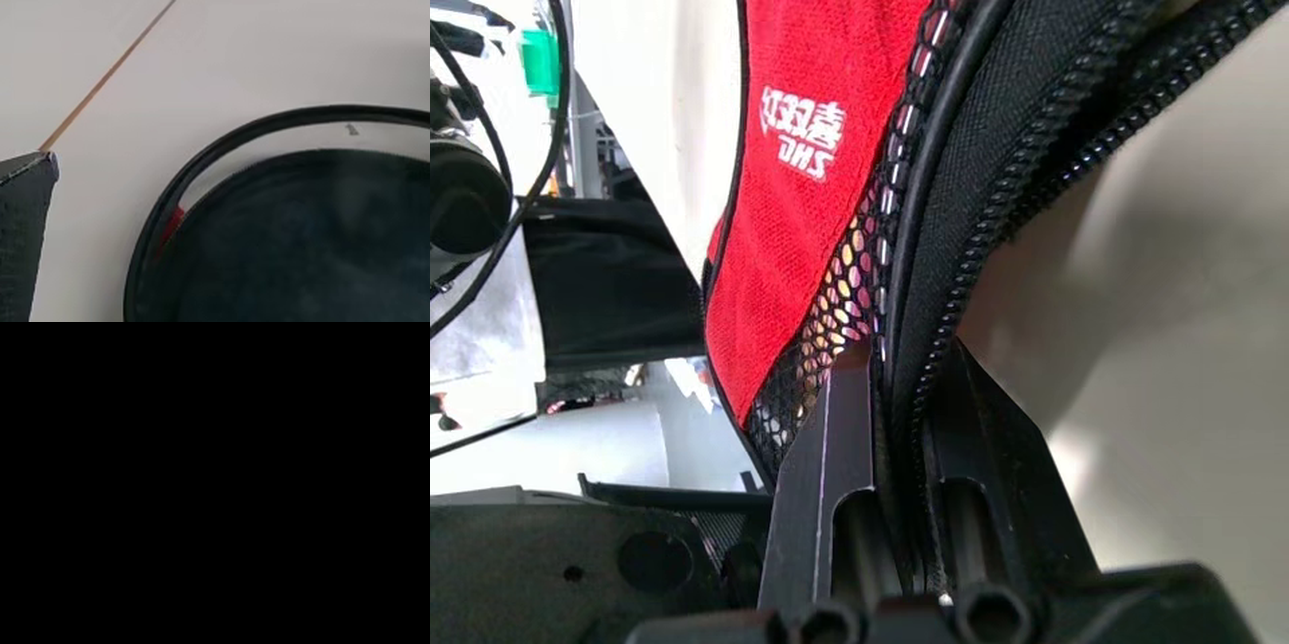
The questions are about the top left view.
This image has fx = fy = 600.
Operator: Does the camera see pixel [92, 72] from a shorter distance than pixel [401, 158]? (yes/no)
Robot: no
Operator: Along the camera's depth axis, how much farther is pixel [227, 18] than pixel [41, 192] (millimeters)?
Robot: 272
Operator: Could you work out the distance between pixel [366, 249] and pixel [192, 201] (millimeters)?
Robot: 73
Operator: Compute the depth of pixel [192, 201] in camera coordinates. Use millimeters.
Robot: 251
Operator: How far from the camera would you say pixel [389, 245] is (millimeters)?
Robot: 231
